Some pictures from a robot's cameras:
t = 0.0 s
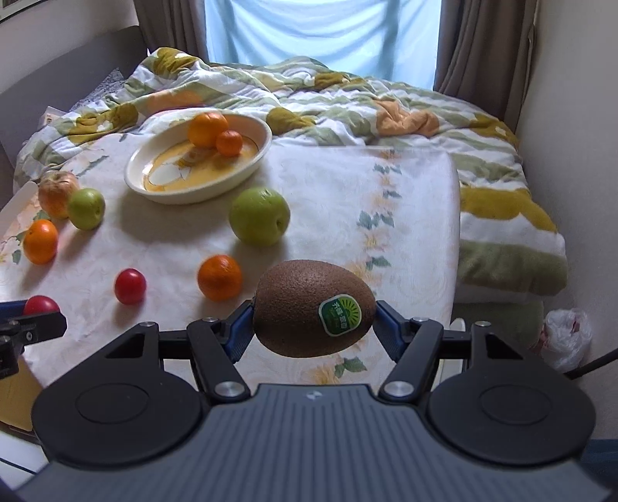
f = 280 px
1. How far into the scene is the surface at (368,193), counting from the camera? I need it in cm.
30.7cm
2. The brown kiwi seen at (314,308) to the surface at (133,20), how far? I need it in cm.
202.0cm
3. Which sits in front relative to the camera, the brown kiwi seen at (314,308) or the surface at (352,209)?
the brown kiwi seen at (314,308)
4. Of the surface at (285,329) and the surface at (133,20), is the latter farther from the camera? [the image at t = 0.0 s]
yes
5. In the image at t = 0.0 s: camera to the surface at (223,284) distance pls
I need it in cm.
20.7cm
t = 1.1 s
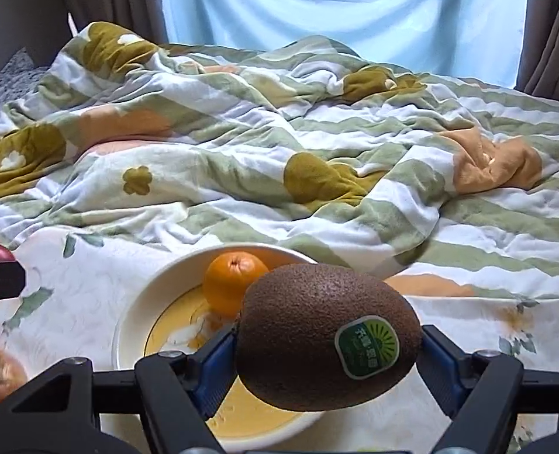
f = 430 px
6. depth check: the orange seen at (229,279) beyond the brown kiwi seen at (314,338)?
yes
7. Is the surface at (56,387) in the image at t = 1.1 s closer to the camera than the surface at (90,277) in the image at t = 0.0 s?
yes
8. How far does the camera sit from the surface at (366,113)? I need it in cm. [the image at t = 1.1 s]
99.8cm
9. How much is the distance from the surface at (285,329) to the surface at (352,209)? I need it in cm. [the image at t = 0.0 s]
20.0cm
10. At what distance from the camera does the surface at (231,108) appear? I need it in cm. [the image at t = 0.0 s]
88.3cm
